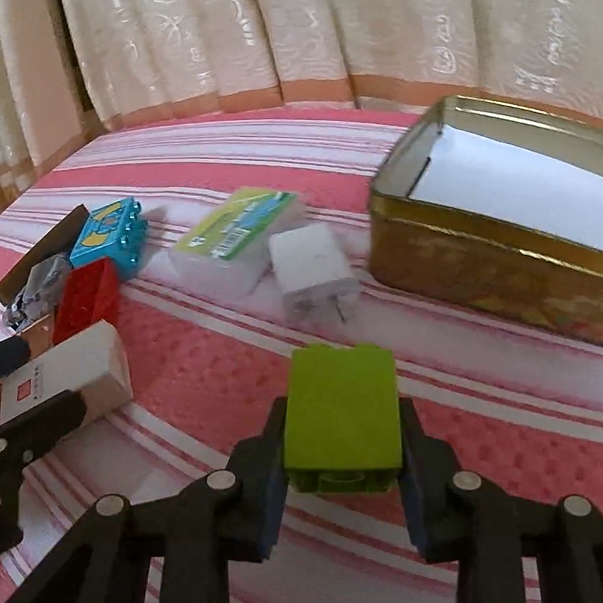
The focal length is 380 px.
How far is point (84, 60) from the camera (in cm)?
42.2
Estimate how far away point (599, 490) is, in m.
0.11
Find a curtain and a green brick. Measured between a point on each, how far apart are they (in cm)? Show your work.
Curtain: at (336, 2), depth ≈ 32.7 cm
Green brick: at (343, 411), depth ≈ 9.9 cm
Difference across the image ≈ 38.7 cm
Depth difference = 32.7 − 9.9 = 22.8 cm
Distance = √(difference across the image² + depth difference²) = √(38.7² + 22.8²) = 44.9 cm
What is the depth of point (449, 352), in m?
0.16
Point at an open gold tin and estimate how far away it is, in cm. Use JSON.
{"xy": [580, 288], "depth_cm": 14.1}
